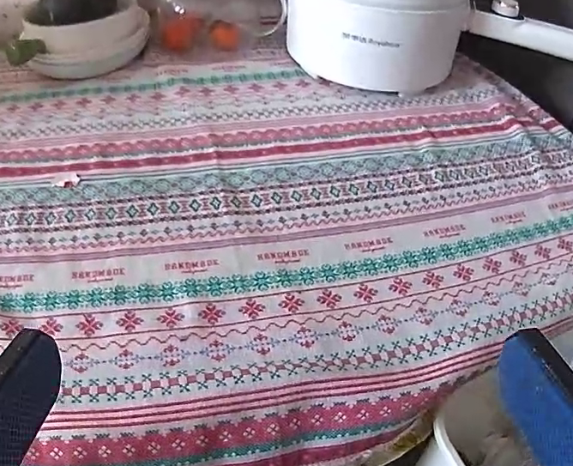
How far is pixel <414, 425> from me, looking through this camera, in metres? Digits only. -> 0.364
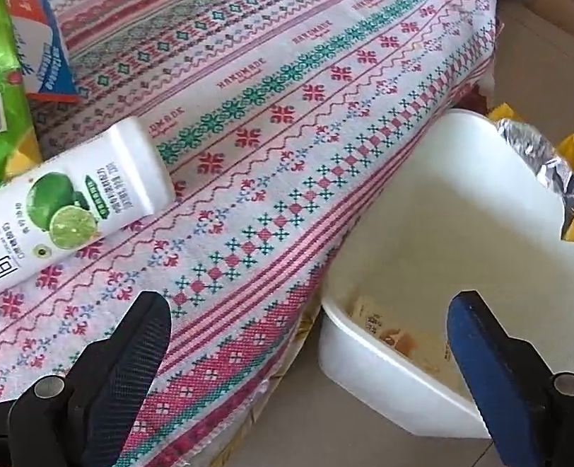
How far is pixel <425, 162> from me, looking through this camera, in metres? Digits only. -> 0.382
